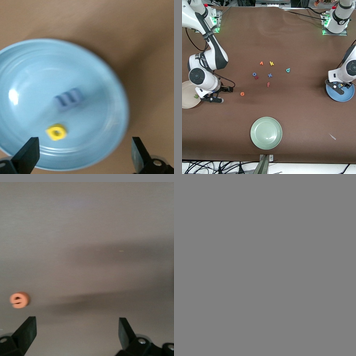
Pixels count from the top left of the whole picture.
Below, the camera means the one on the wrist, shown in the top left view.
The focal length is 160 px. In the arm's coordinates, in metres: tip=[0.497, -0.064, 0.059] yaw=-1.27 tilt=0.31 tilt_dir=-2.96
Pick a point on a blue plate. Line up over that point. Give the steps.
Blue plate: at (26, 71)
Going straight down, the gripper lands at: (89, 109)
Error right in the image ~ -0.081 m
Error up in the image ~ 0.057 m
Image right, in the arm's axes = (cos(yaw), sin(yaw)) = (cos(-1.27), sin(-1.27)) = (0.296, -0.955)
Image up, in the arm's axes = (-sin(yaw), cos(yaw)) = (0.955, 0.296)
Move = error right * image right + error up * image up = -0.081 * (0.296, -0.955) + 0.057 * (0.955, 0.296) = (0.030, 0.094) m
New position = tip + move = (0.497, -0.064) + (0.030, 0.094) = (0.527, 0.030) m
Length of the move = sqrt(0.030**2 + 0.094**2) = 0.099 m
Lined up before moving (within 0.02 m)? 0.099 >= 0.02, so no
